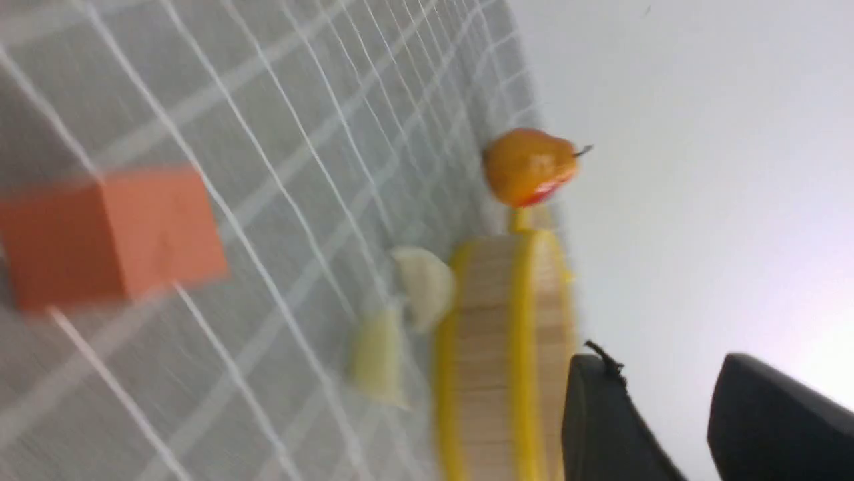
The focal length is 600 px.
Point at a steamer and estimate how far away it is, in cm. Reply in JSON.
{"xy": [500, 348], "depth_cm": 38.7}
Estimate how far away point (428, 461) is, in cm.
41.7
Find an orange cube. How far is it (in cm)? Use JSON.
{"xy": [109, 234], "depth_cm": 14.1}
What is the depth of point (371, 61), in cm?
40.5
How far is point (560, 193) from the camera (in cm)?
83.6
